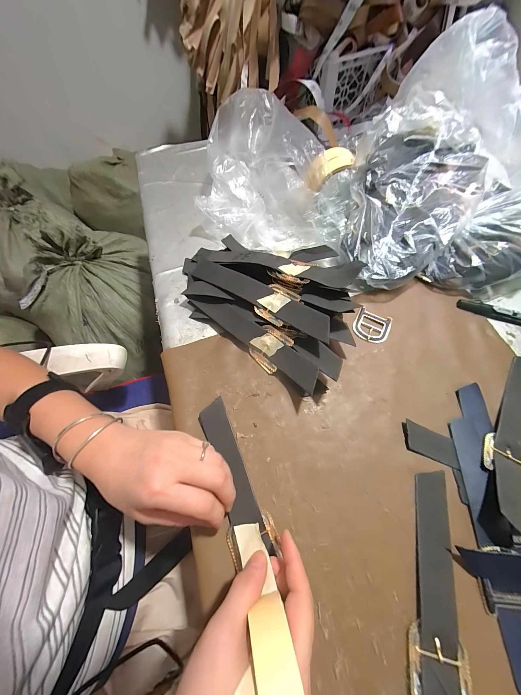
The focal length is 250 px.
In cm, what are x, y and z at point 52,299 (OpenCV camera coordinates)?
(-62.1, -14.4, 73.5)

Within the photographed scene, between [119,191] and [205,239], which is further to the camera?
[119,191]

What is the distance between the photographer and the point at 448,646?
21.1 centimetres

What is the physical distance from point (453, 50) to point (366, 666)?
2.510 feet

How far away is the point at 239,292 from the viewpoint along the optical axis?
335 millimetres

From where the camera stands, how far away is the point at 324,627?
21.6cm

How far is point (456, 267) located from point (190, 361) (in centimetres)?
39.9

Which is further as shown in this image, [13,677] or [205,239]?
[205,239]

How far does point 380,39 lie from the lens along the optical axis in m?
0.49

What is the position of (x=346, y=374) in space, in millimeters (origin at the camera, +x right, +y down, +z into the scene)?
(113, 35, 324)

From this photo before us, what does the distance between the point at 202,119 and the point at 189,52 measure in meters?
0.23

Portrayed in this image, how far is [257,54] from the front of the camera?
584 millimetres

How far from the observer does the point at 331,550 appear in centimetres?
24.2

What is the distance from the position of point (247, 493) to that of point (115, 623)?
22.7 cm

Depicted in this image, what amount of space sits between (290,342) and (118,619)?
1.266ft

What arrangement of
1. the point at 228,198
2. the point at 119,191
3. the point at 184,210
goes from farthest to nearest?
the point at 119,191 > the point at 184,210 > the point at 228,198

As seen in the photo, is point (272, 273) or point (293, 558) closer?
point (293, 558)

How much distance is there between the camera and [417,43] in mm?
473

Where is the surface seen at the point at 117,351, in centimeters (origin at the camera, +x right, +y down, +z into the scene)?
(-25.9, 0.8, 44.7)

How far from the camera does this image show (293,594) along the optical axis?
0.18m

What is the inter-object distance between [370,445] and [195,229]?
0.44 m

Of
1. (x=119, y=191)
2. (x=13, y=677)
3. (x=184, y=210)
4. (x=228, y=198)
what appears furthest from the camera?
(x=119, y=191)

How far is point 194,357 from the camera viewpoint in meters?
0.33
